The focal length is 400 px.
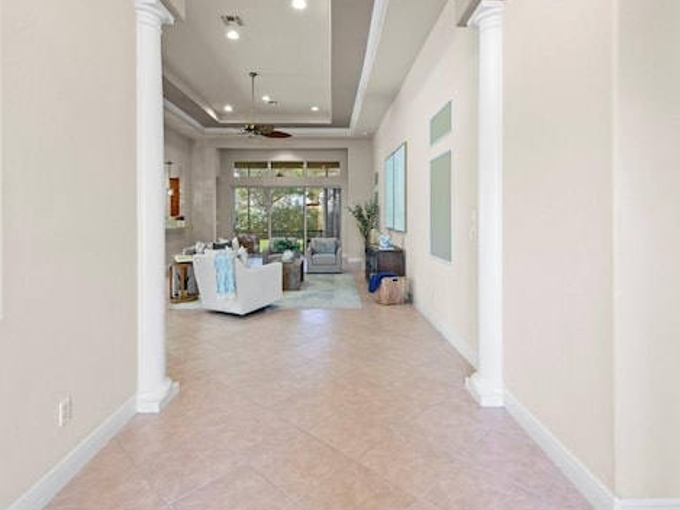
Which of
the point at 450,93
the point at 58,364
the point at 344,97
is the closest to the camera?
the point at 58,364

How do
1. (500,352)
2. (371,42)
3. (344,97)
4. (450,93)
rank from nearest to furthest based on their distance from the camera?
1. (500,352)
2. (450,93)
3. (371,42)
4. (344,97)

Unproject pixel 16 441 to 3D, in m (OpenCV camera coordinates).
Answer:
(-1.39, 0.79, 1.76)

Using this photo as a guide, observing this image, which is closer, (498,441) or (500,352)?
(498,441)

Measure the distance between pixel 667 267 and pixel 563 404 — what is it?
0.87 meters

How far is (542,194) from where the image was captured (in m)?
2.26

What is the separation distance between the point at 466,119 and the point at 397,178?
3.25m

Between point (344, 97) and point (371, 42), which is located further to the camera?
point (344, 97)

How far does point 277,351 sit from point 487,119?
2.82 meters

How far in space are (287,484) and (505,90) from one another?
274 centimetres

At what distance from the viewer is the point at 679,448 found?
5.66 feet

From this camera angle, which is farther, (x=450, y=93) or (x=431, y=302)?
(x=431, y=302)

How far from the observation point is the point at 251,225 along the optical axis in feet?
36.5

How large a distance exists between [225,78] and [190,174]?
14.2 ft

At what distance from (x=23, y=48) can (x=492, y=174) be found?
2.73m

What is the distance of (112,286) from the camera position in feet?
8.07

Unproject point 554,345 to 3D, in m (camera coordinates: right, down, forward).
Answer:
(1.17, 0.49, 2.18)

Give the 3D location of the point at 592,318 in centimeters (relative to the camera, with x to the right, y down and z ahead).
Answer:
(118, 29, 186)

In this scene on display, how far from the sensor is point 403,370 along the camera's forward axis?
3489 millimetres

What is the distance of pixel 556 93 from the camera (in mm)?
2086

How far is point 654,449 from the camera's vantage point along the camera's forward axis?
1722 mm

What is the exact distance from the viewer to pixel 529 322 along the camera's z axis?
245cm

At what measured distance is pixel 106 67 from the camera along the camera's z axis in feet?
7.62
